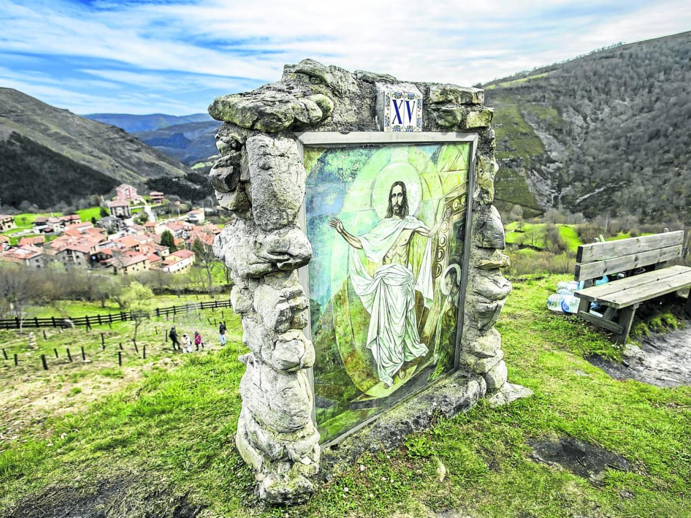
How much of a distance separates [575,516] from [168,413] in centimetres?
507

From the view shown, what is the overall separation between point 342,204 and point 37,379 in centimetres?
724

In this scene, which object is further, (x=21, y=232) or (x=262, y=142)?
(x=21, y=232)

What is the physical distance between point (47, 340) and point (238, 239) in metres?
11.3

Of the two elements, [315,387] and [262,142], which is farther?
[315,387]

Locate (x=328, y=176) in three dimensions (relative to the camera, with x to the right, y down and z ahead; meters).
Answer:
(-0.14, -0.78, 3.51)

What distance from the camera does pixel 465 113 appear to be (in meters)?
4.25

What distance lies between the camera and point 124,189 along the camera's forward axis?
8550cm

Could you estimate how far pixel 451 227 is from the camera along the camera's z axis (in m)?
4.67

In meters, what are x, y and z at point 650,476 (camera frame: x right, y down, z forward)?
(3.30, 2.36, 3.68)

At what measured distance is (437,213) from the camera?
4447 mm

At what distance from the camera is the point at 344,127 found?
140 inches

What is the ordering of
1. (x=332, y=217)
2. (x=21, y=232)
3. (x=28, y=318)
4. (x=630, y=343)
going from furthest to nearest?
(x=21, y=232) → (x=28, y=318) → (x=630, y=343) → (x=332, y=217)

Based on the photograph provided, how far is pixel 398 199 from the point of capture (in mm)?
4025

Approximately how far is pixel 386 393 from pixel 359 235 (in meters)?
2.01

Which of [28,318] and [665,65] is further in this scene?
[665,65]

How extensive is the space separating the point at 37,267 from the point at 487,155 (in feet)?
159

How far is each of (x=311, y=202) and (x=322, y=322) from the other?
1198mm

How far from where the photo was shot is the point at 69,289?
3052cm

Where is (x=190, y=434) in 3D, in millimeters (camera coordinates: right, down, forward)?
(-1909, 2202, 4921)

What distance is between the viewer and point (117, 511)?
3.87 m

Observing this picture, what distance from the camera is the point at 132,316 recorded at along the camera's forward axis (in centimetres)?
2086

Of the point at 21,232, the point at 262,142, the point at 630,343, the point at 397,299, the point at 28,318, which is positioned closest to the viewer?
the point at 262,142
